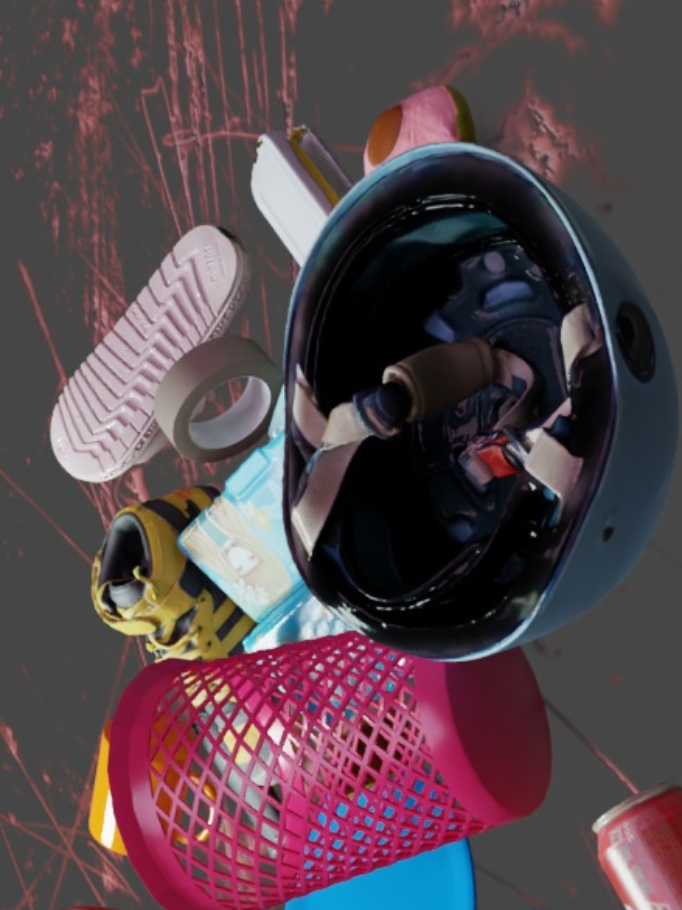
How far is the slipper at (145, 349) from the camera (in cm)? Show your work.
Edge pixels: (244, 250), (68, 474)
Actual size parallel to the image plane ≈ 22.2 cm
Size in pixels = sqrt((244 - 68)^2 + (474 - 250)^2) = 285 px
Focal length ≈ 1430 px
Distance from the camera = focal length * actual size / size in pixels = 1430 * 22.2 / 285 = 111.4 cm
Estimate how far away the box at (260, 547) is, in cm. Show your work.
Edge pixels: (279, 407), (351, 631)
Actual size parallel to the image plane ≈ 15.7 cm
Size in pixels = sqrt((351 - 279)^2 + (631 - 407)^2) = 235 px
Distance from the camera = focal length * actual size / size in pixels = 1430 * 15.7 / 235 = 95.5 cm
